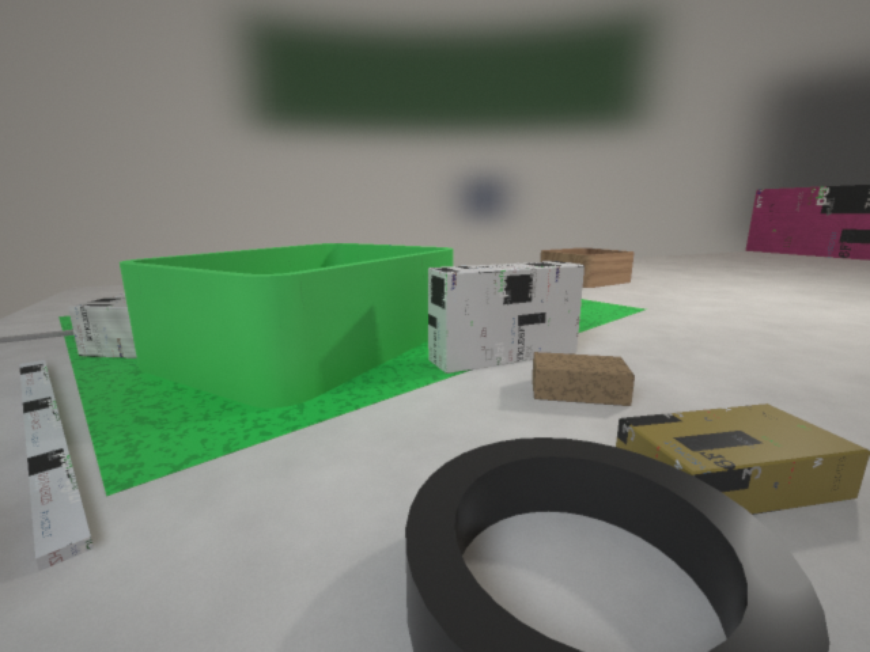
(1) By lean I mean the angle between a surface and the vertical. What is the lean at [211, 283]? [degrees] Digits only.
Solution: 0
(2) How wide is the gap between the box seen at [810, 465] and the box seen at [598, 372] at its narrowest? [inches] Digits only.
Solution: 2.0
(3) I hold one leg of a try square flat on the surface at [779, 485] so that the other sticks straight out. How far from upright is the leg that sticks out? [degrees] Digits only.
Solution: 90
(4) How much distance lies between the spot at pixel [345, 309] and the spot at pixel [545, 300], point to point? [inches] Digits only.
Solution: 5.9
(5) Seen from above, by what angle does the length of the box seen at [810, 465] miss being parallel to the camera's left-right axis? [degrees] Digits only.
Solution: 11
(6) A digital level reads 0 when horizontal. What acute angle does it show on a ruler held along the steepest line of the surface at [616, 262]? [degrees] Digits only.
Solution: 90
